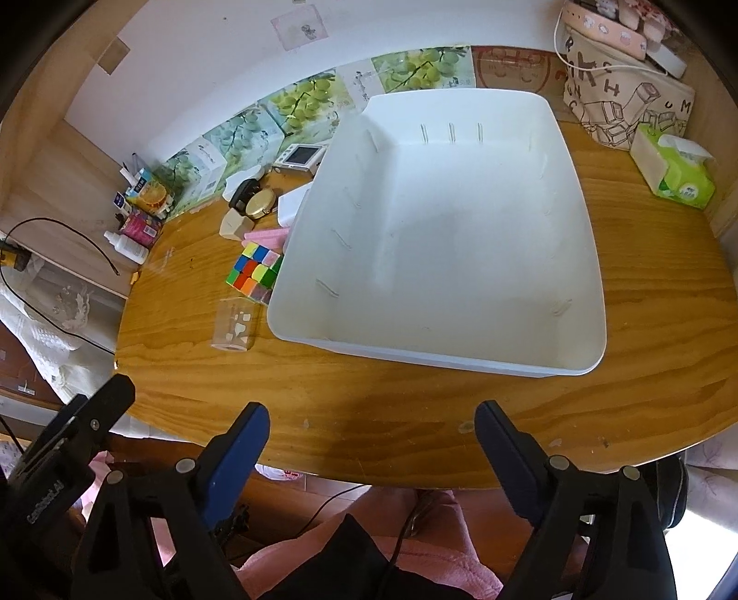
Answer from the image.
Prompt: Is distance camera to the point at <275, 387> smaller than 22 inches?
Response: yes

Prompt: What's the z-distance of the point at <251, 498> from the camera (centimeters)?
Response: 100.4 centimeters

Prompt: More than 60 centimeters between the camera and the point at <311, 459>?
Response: no

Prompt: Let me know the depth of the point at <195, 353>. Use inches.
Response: 13.9 inches

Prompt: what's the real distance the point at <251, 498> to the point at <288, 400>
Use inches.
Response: 42.7 inches

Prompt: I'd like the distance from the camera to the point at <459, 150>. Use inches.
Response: 12.4 inches

